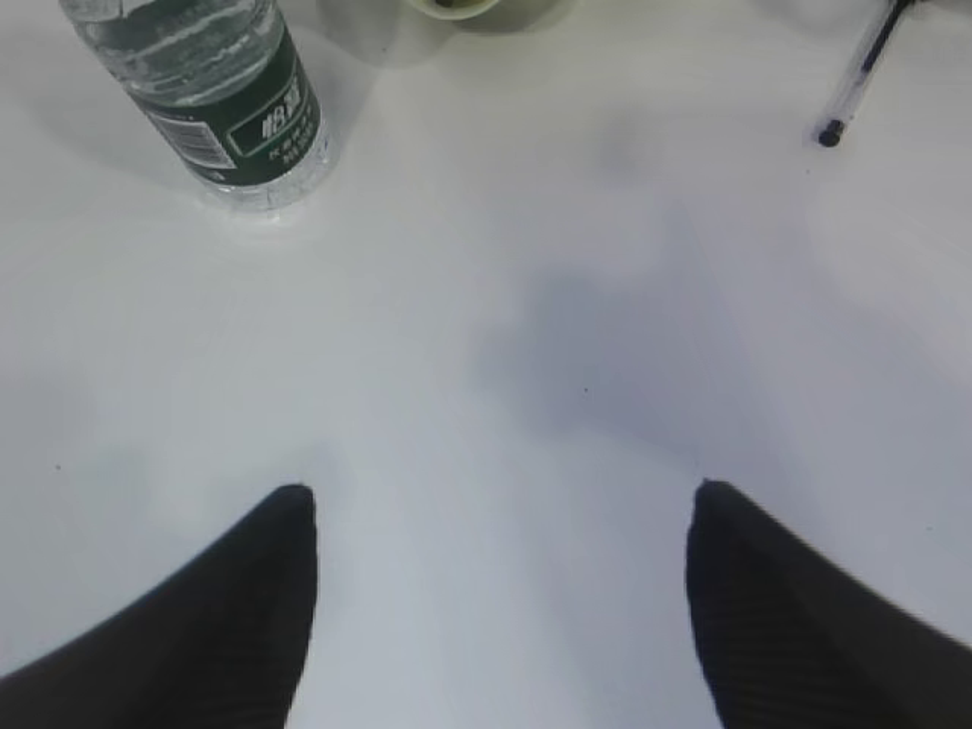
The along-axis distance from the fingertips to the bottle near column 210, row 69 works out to 144 millimetres.
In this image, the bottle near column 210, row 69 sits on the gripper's left.
